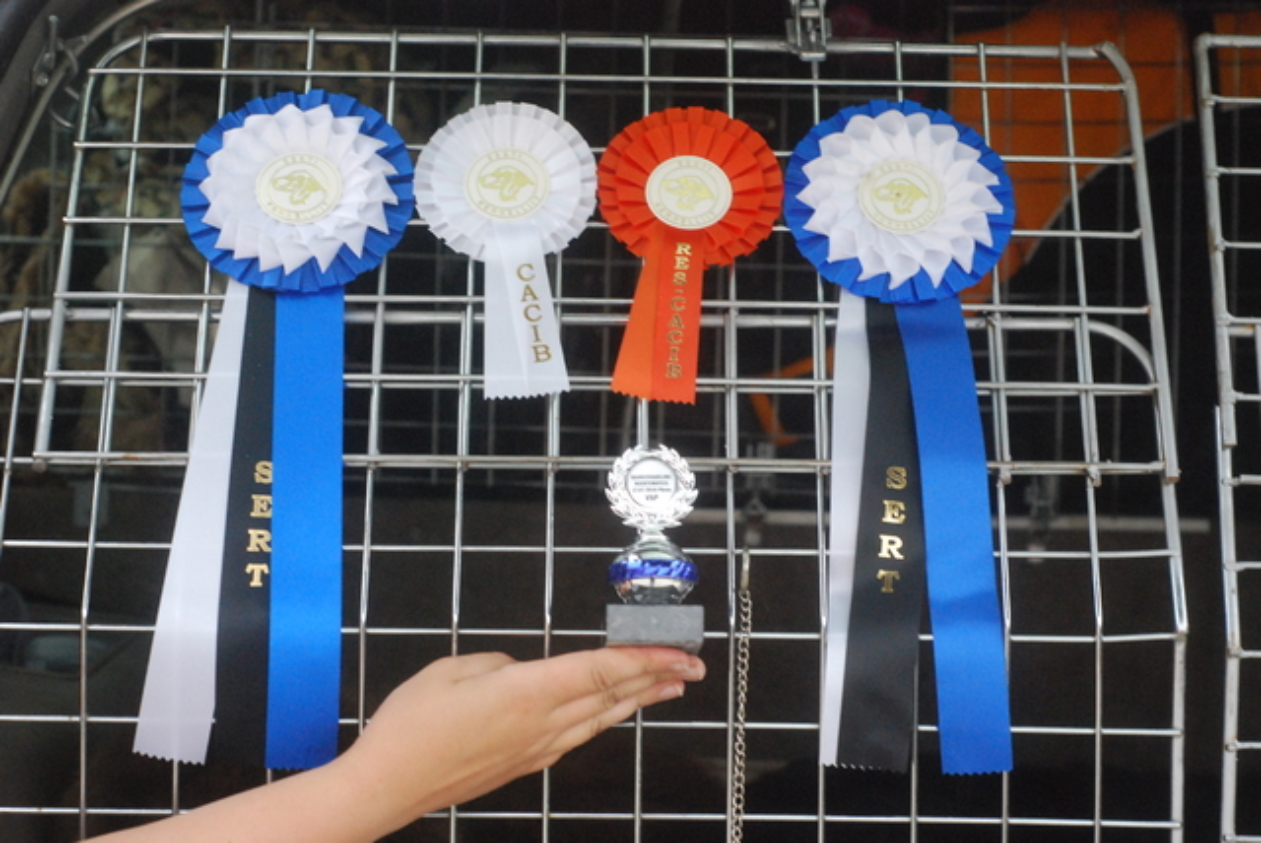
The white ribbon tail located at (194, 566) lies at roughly seventy-two centimetres from the camera.
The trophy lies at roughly sixty-six centimetres from the camera.
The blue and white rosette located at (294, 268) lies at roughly seventy-four centimetres from the camera.
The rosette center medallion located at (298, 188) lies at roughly seventy-four centimetres from the camera.
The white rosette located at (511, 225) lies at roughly seventy-five centimetres from the camera.
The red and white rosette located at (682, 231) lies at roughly seventy-five centimetres from the camera.
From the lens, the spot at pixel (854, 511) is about seventy-three centimetres away.
